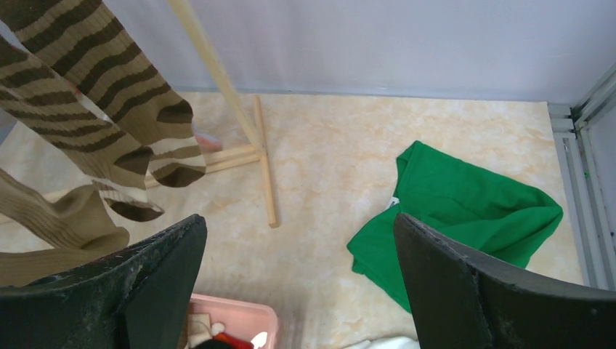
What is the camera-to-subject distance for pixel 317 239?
0.490 meters

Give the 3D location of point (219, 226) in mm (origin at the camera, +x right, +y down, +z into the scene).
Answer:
(-150, 83, 526)

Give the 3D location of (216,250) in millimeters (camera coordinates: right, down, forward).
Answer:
(-149, 119, 507)

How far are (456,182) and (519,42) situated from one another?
0.228 metres

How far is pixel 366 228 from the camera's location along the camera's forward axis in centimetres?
43.8

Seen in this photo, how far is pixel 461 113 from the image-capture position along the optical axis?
0.556 meters

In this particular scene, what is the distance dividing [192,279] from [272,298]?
14.07 inches

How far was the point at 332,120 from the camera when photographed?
591 mm

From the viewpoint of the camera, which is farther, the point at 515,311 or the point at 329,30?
the point at 329,30

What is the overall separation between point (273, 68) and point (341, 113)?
160 mm

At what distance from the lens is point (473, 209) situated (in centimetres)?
45.9

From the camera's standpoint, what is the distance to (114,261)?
0.087 metres

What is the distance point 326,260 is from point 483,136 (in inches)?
13.26

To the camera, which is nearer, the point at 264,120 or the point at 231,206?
the point at 231,206

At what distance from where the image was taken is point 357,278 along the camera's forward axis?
0.454m

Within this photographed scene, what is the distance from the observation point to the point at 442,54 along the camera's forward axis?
1.674 ft

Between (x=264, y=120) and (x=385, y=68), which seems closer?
(x=385, y=68)

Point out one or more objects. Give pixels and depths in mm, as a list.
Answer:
- green cloth (465,211): 458 mm
